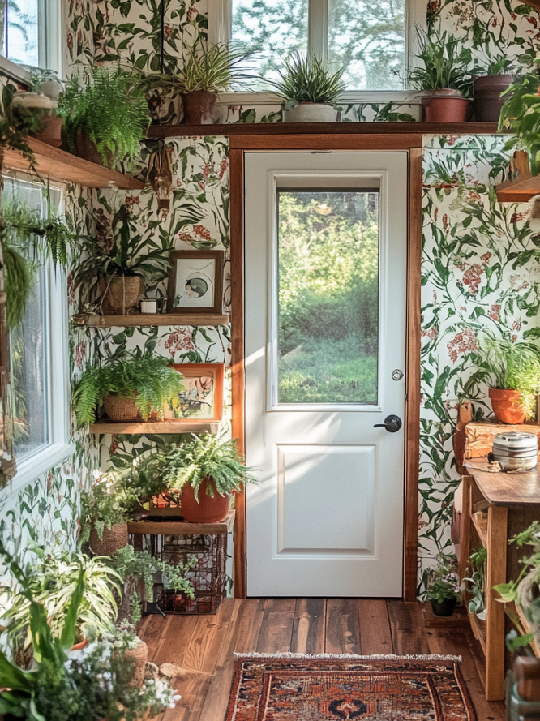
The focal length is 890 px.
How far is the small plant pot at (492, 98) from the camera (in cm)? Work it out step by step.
Edges: (493, 74), (493, 122)
Real size ≈ 22.6 cm
Size in the image = 122 − 74 = 48 px
Distance from the camera = focal length × real size ÷ size in the image = 890 × 22.6 ÷ 48 = 419.0 cm
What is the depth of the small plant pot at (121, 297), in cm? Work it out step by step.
Edges: (99, 287), (144, 287)
Real size ≈ 21.0 cm
Size in the image = 144 − 99 = 45 px
Distance from the camera = focal length × real size ÷ size in the image = 890 × 21.0 ÷ 45 = 415.3 cm
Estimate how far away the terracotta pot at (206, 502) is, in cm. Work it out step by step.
Edges: (180, 500), (230, 500)
Real size ≈ 23.6 cm
Size in the image = 230 − 180 = 50 px
Distance from the camera = focal length × real size ÷ size in the image = 890 × 23.6 ÷ 50 = 420.1 cm
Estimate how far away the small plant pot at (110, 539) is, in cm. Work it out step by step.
Edges: (88, 539), (128, 539)
Real size ≈ 18.0 cm
Size in the image = 128 − 88 = 40 px
Distance from the camera = focal length × real size ÷ size in the image = 890 × 18.0 ÷ 40 = 400.5 cm
